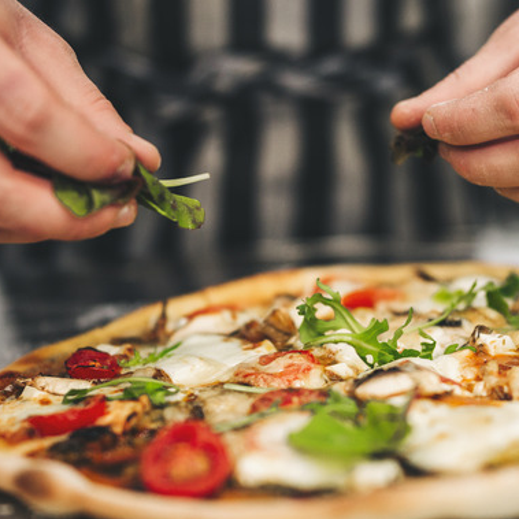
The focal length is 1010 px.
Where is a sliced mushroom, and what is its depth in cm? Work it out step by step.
Position in the image: (401, 382)
Opposite edges: (352, 385), (458, 384)
Size in the image = sqrt((458 - 352)^2 + (385 - 384)^2) = 106 px
Real size: about 3.9 cm
Depth = focal length * real size / size in the image = 1010 * 3.9 / 106 = 37.2 cm
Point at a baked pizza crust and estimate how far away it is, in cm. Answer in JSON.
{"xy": [397, 501], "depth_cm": 30.4}
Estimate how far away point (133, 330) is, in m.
0.52
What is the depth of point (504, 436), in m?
0.33
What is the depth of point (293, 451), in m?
0.33
